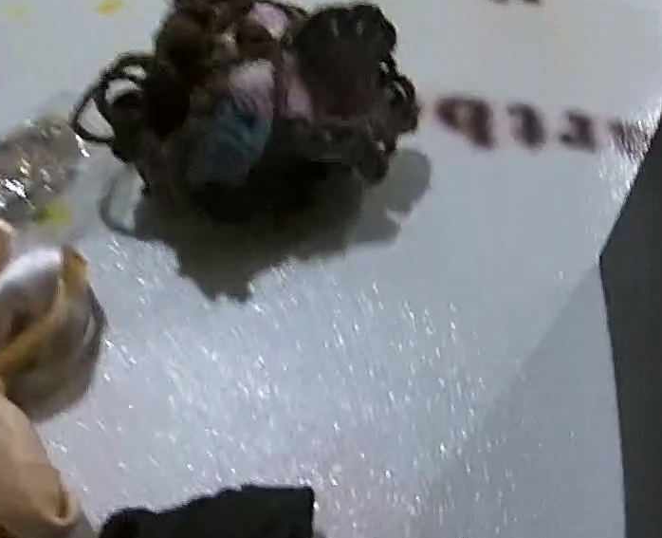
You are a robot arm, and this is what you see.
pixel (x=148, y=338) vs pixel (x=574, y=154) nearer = Pixel (x=148, y=338).
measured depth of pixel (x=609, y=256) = 9 inches.
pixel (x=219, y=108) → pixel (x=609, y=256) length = 5 inches.
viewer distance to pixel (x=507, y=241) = 9 inches.
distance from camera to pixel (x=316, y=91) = 8 inches.
